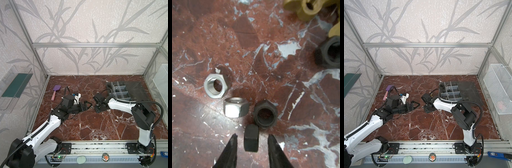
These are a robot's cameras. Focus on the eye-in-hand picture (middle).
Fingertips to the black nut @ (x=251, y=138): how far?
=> 0.7 centimetres, roughly.
